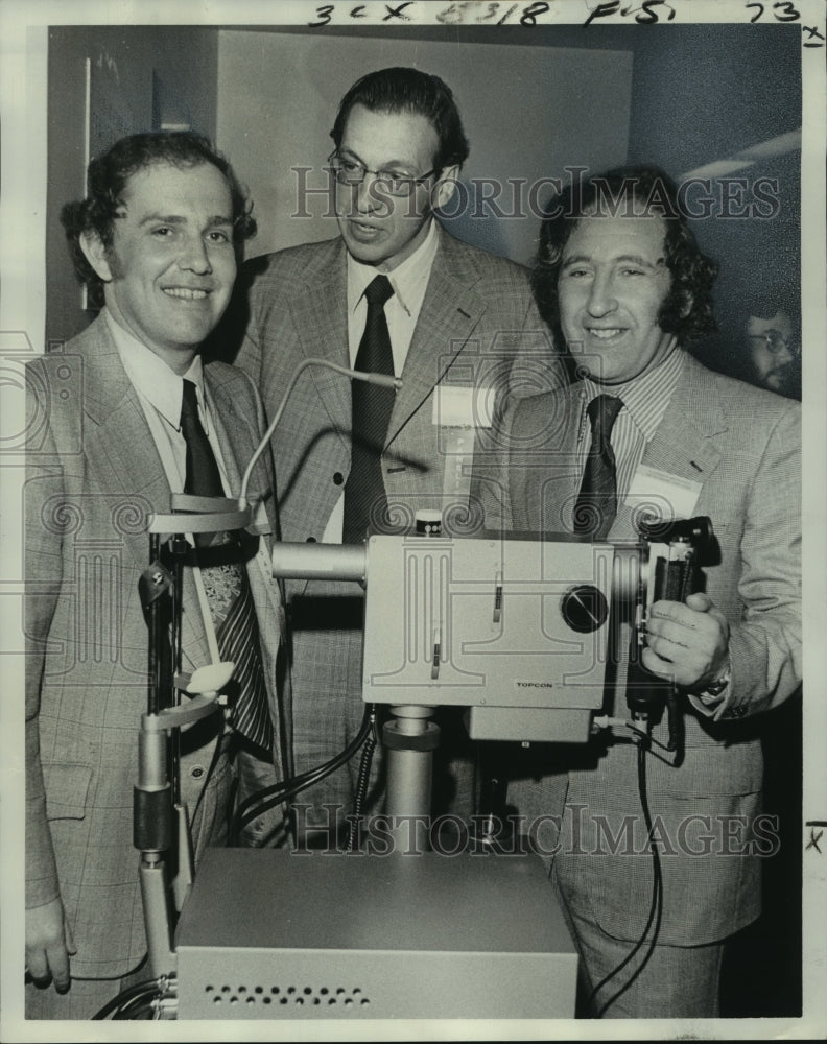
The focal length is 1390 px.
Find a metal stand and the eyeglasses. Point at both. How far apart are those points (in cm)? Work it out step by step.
Metal stand: pixel (170, 720), depth ≈ 147.4 cm
Eyeglasses: pixel (381, 176), depth ≈ 170.8 cm
Difference across the image ≈ 67.2 cm
Depth difference = 170.8 - 147.4 = 23.4 cm
Distance = √(difference across the image² + depth difference²) = √(67.2² + 23.4²) = 71.2 cm
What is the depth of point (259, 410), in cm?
175.1
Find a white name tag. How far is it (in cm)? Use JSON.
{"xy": [662, 494], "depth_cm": 172.5}
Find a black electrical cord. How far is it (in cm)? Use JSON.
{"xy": [654, 905], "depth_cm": 174.4}
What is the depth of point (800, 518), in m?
1.73
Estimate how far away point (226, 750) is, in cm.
172.1
